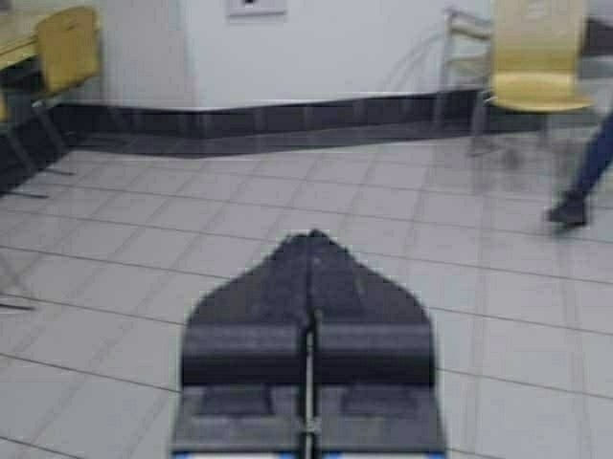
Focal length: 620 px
[request] closer to camera: the spot at (101,283) or the spot at (342,142)?
[reply] the spot at (101,283)
[request] What distance separates the spot at (90,426) from the camera? A rough figure will do.
[reply] about 1.6 m
[request] Depth of the spot at (598,296) from the viewer? A rough figure will do.
[reply] about 2.0 m
[request] quick check: the spot at (38,297) or the spot at (48,139) closer to cam?
[reply] the spot at (38,297)
[request] Depth reading at the spot at (136,311)? A rough figure will do.
[reply] about 2.0 m
[request] Measure the straight-line distance from the spot at (342,142) to the spot at (90,426). A rough figure will do.
[reply] about 1.9 m
[request] How far is the spot at (598,296) to the spot at (136,311)? A rough figure will do.
[reply] about 1.5 m
